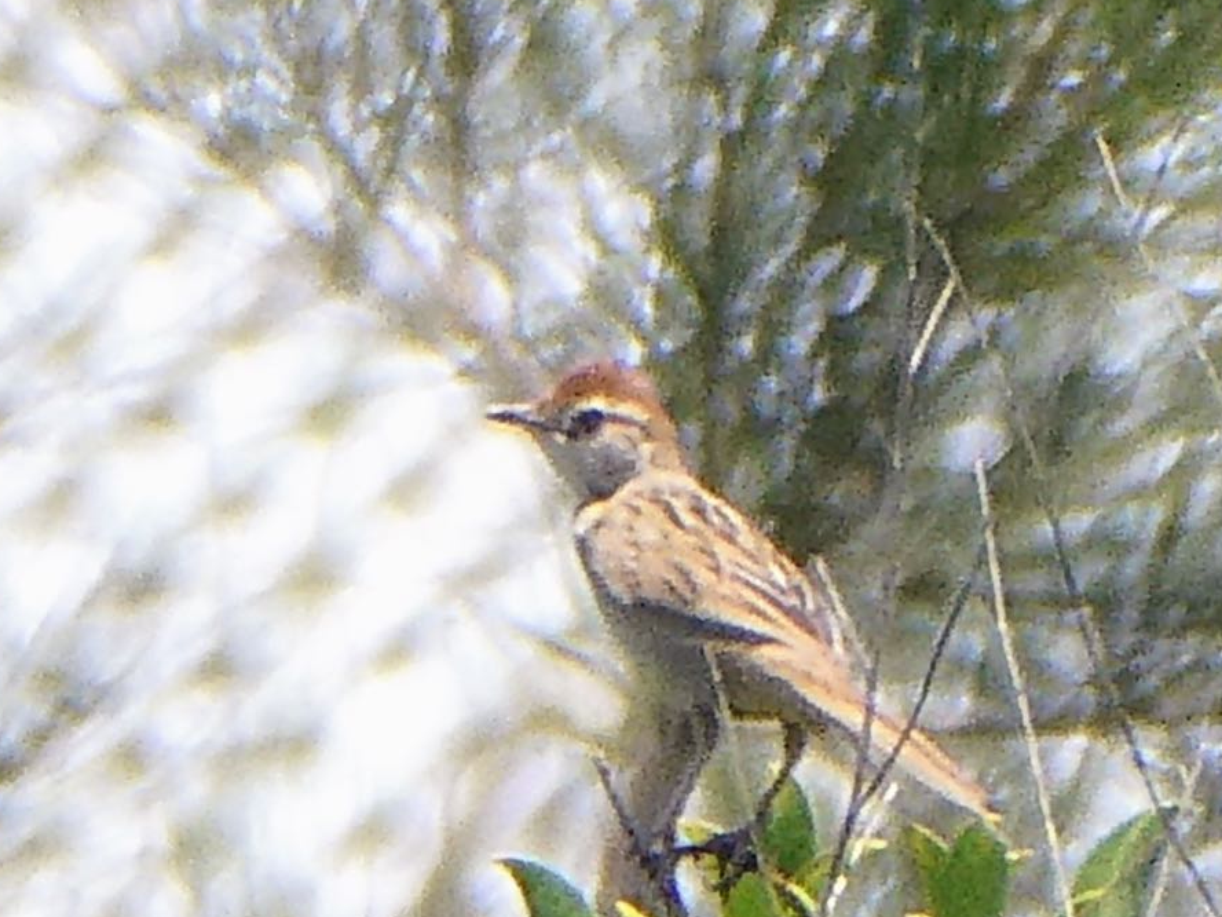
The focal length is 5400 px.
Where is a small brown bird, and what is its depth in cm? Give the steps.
Position in the image: (708, 602)
Opposite edges: (544, 393), (973, 815)
Span in pixels = √((973 - 544)² + (815 - 393)²) = 602 px
Physical span ≈ 19.9 cm
Depth = focal length × physical span / span in pixels = 5400 × 19.9 / 602 = 178.5 cm
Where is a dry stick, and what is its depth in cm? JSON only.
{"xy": [1032, 763], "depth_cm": 142.4}
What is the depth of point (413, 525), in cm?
185.2
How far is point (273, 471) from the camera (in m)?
1.824
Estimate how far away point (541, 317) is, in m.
1.854
